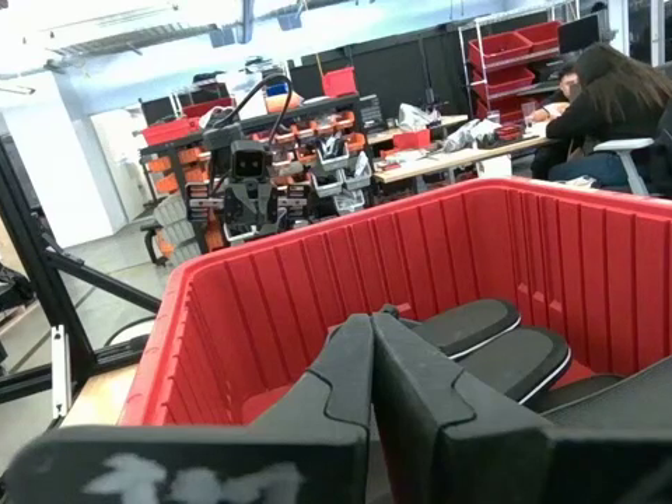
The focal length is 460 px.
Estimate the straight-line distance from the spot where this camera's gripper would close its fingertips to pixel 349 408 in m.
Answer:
0.049

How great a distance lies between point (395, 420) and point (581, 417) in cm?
28.1

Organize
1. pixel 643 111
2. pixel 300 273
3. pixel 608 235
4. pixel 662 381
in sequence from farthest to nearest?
1. pixel 643 111
2. pixel 300 273
3. pixel 608 235
4. pixel 662 381

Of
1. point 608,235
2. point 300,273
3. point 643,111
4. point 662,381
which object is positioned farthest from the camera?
point 643,111

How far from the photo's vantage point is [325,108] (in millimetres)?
2408

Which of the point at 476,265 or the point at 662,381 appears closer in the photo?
the point at 662,381

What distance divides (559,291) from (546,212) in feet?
0.306

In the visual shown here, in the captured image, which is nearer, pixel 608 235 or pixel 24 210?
pixel 608 235

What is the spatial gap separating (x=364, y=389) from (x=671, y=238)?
1.301 feet

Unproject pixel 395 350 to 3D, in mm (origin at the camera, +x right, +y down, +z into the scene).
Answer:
(11, 18, 82)

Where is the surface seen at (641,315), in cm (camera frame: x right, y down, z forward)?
(27.5, 5.7, 41.2)

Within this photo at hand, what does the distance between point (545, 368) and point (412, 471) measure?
1.116 ft

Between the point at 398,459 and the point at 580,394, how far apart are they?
0.414 meters

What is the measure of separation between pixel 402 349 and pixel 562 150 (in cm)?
309.2

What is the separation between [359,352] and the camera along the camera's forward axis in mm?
81

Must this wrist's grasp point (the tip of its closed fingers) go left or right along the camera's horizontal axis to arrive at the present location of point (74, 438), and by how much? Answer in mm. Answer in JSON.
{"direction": "left", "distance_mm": 27}

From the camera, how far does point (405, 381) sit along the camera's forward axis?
7.3cm

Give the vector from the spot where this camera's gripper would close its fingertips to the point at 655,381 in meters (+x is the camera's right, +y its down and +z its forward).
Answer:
(0.201, 0.066, 0.189)

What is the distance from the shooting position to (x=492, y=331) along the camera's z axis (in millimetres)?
448

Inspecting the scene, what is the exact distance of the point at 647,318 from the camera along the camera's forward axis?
1.337ft

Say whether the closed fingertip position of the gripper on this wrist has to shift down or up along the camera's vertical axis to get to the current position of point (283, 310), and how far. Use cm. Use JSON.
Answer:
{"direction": "down", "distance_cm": 5.6}

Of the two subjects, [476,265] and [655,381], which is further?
[476,265]

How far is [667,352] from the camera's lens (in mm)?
395

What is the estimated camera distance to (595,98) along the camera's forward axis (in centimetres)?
226.9

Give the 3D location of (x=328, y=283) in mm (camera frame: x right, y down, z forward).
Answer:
(-11, 41, 587)

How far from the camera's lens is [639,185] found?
6.902 ft

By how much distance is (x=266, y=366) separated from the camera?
593 mm
